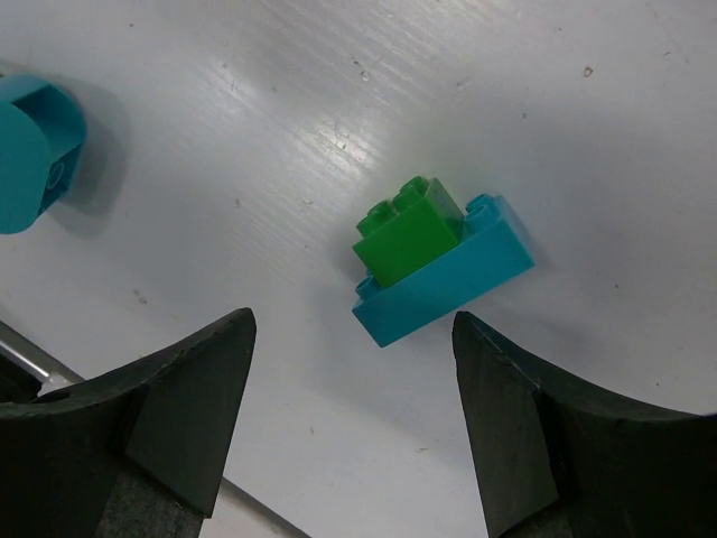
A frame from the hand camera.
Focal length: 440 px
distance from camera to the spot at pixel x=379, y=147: 16.7 cm
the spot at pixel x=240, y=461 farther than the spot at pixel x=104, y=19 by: 8.3 cm
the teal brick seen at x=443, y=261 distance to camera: 14.5 cm
